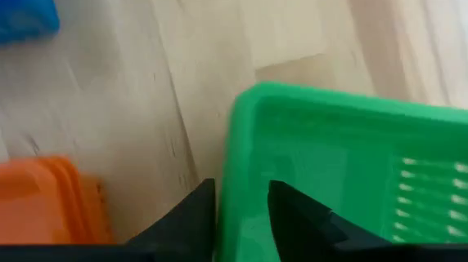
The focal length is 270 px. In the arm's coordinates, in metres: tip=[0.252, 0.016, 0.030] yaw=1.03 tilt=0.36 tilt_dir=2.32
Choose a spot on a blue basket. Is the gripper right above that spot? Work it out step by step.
Blue basket: at (26, 19)
Where the gripper would land: (231, 173)
Error right in the image ≈ -0.096 m
Error up in the image ≈ 0.073 m
Image right, in the arm's axes = (cos(yaw), sin(yaw)) = (cos(1.03), sin(1.03)) = (0.515, 0.857)
Image up, in the arm's axes = (-sin(yaw), cos(yaw)) = (-0.857, 0.515)
Move = error right * image right + error up * image up = -0.096 * (0.515, 0.857) + 0.073 * (-0.857, 0.515) = (-0.112, -0.045) m
Target = tip + move = (0.252, 0.016) + (-0.112, -0.045) = (0.140, -0.029) m
Length of the move = sqrt((-0.112)^2 + (-0.045)^2) = 0.121 m
Lined up (within 0.02 m)? 0.121 >= 0.02, so no
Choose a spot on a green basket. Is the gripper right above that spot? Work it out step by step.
Green basket: at (380, 156)
Where the gripper would land: (231, 173)
Error right in the image ≈ 0.083 m
Error up in the image ≈ 0.011 m
Image right, in the arm's axes = (cos(yaw), sin(yaw)) = (cos(1.03), sin(1.03)) = (0.515, 0.857)
Image up, in the arm's axes = (-sin(yaw), cos(yaw)) = (-0.857, 0.515)
Move = error right * image right + error up * image up = 0.083 * (0.515, 0.857) + 0.011 * (-0.857, 0.515) = (0.033, 0.077) m
Target = tip + move = (0.252, 0.016) + (0.033, 0.077) = (0.285, 0.093) m
Length of the move = sqrt(0.033^2 + 0.077^2) = 0.084 m
Lined up (within 0.02 m)? 0.084 >= 0.02, so no
